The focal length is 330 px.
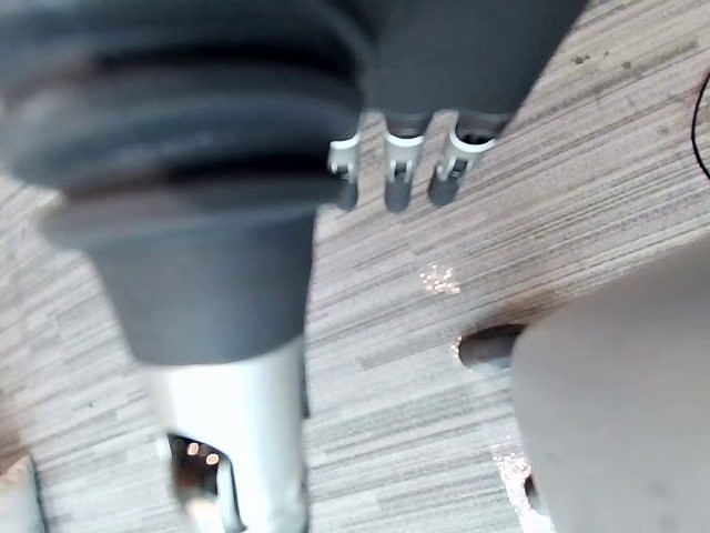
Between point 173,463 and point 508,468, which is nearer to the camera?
point 173,463

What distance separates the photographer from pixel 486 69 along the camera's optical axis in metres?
0.07

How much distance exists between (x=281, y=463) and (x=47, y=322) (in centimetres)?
113.8

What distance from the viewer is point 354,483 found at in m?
0.59

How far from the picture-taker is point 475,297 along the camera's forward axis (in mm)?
555

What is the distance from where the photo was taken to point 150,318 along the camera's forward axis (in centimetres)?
6.3

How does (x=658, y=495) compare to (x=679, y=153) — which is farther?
(x=679, y=153)

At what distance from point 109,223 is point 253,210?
0.02m

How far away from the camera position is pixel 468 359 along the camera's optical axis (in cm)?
54.2

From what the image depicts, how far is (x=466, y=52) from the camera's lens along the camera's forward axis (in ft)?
0.21

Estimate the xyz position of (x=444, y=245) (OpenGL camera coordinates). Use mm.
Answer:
(169, 56, -577)

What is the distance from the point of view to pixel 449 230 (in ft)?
1.89

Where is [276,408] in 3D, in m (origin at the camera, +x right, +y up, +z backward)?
(-0.015, -0.028, -0.073)

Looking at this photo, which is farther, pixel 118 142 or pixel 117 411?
pixel 117 411

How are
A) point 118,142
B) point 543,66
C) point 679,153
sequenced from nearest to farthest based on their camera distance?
point 118,142 < point 543,66 < point 679,153

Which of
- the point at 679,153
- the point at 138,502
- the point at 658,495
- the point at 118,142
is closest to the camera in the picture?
the point at 118,142

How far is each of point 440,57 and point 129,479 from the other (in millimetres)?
972

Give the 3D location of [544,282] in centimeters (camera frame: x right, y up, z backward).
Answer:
(30.8, -0.7, -52.2)

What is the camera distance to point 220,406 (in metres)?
0.07

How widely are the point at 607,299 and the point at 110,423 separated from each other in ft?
3.18

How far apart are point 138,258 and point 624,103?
2.092 ft

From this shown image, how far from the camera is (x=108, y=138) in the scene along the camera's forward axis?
46 mm

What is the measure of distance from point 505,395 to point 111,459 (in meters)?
0.85
